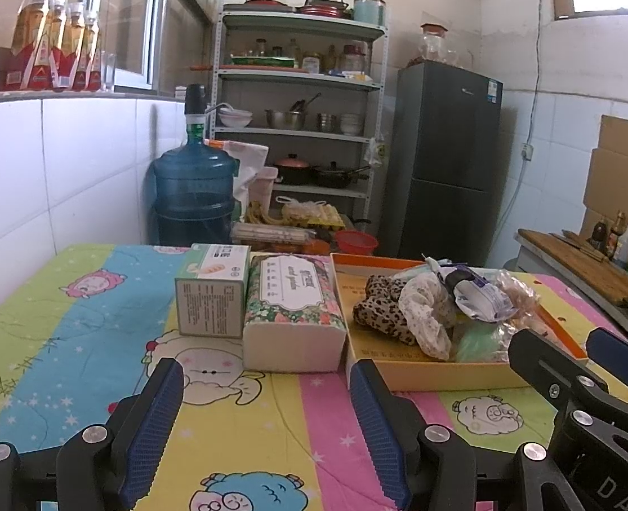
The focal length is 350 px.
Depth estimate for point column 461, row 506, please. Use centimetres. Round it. Point column 461, row 506 sits about 5 cm away.
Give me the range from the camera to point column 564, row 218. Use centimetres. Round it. About 154 cm.
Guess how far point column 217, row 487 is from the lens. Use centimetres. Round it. 18 cm from the camera.
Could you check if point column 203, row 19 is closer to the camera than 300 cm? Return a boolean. true
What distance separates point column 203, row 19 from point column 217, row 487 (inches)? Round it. I'd say 95 in.
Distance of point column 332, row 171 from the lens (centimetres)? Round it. About 214 cm.
